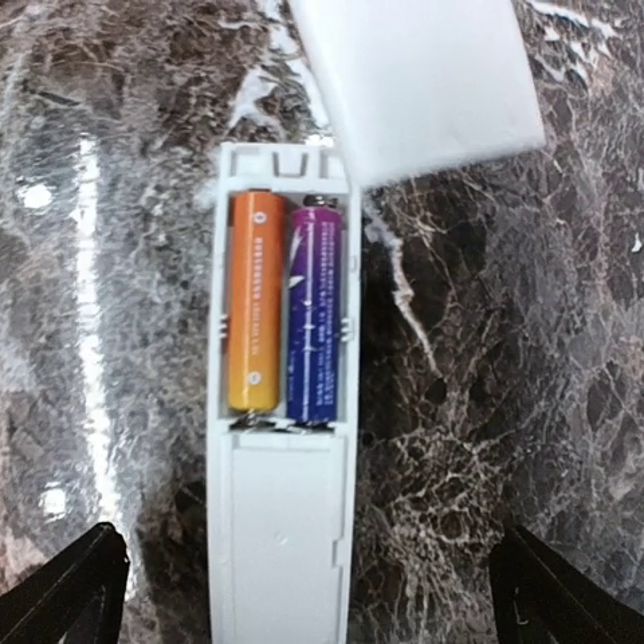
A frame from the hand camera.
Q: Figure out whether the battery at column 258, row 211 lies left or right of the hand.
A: Left
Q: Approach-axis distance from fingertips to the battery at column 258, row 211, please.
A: 0.025 metres
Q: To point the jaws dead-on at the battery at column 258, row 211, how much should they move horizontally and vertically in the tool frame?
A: Left by 0.010 metres; up by 0.069 metres
